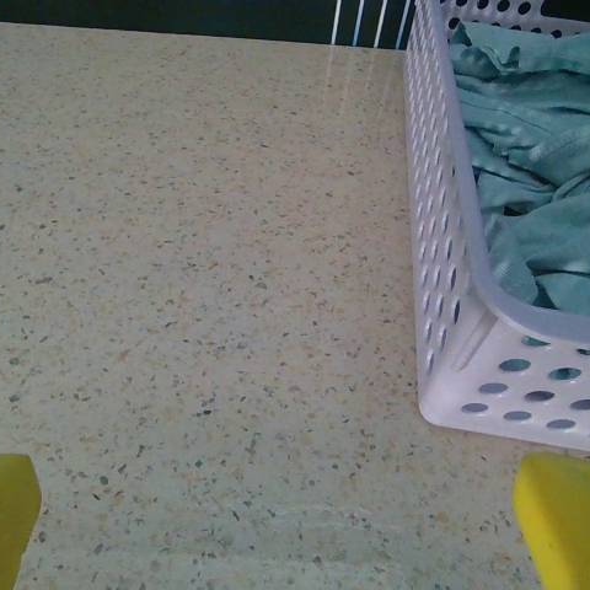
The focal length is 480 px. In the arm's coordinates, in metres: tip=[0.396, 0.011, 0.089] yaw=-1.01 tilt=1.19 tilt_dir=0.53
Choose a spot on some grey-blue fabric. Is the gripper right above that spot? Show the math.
Grey-blue fabric: at (561, 160)
Spot straight below the gripper: (256, 573)
Gap right in the picture: about 0.155 m
Gap up in the picture: about 0.185 m
Picture right, in the arm's axes = (cos(yaw), sin(yaw)) = (cos(-1.01), sin(-1.01)) = (0.532, -0.847)
Picture up, in the arm's axes = (-sin(yaw), cos(yaw)) = (0.847, 0.532)
Move = gap right * picture right + gap up * picture up = 0.155 * (0.532, -0.847) + 0.185 * (0.847, 0.532) = (0.239, -0.033) m
Target = tip + move = (0.396, 0.011) + (0.239, -0.033) = (0.635, -0.022) m
Distance to move = sqrt(0.239^2 + (-0.033)^2) = 0.241 m
Lined up (within 0.02 m)? 0.241 >= 0.02, so no
